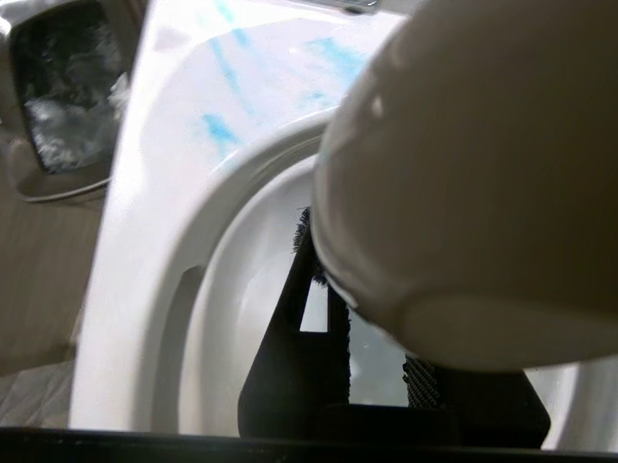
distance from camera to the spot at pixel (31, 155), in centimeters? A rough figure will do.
43 cm.

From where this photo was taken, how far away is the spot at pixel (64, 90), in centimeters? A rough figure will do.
47 cm.

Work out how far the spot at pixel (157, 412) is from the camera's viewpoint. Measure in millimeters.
284 mm.

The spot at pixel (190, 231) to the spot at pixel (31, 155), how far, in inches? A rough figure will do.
11 in.

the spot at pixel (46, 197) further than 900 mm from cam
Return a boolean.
False

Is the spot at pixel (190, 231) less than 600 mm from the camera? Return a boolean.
True

